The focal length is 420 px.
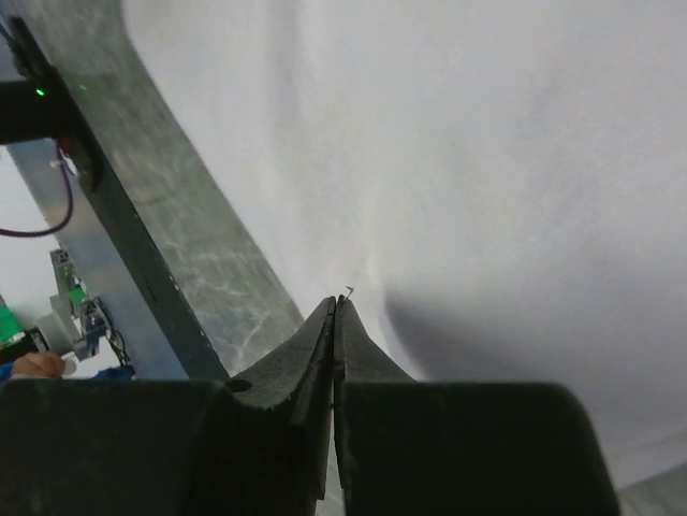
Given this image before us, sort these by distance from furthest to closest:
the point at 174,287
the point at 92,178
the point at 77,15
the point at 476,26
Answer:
the point at 92,178 → the point at 174,287 → the point at 77,15 → the point at 476,26

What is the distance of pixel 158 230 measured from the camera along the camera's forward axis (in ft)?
1.301

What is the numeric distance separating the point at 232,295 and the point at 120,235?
0.250 meters

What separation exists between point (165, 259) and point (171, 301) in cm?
5.3

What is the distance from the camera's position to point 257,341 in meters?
0.326

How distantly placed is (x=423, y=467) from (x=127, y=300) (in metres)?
0.647

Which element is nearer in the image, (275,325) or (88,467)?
(88,467)

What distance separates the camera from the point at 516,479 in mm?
29

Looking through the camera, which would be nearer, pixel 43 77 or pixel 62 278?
pixel 43 77

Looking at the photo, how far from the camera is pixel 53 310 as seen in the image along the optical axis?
1021 mm

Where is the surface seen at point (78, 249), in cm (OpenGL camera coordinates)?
(-47.0, 1.0, -72.0)

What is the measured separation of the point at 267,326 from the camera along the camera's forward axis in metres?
0.302

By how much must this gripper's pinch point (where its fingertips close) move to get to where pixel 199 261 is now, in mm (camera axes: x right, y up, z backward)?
(-122, 14, -202)

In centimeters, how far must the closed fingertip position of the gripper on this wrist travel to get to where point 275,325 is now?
15.4

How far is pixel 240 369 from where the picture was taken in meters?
0.375

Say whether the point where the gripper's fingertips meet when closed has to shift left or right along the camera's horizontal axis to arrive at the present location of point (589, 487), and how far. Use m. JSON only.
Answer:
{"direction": "right", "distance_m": 0.022}

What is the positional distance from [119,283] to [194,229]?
1.065 ft

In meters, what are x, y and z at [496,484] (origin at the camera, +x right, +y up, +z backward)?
(0.010, -0.016, -0.029)

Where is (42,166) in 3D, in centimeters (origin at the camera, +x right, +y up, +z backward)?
(-51.5, 14.9, -69.5)

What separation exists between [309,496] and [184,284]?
0.360 meters

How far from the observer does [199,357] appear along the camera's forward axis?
445mm

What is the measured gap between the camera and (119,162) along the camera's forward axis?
40.8 centimetres

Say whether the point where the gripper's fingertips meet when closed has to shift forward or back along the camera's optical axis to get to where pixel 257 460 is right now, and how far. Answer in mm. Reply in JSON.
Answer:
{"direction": "back", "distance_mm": 103}

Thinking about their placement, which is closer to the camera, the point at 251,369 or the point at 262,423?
the point at 262,423

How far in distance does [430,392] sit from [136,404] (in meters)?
0.023

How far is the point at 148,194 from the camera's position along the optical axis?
379 mm

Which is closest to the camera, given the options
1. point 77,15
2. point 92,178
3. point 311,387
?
point 311,387
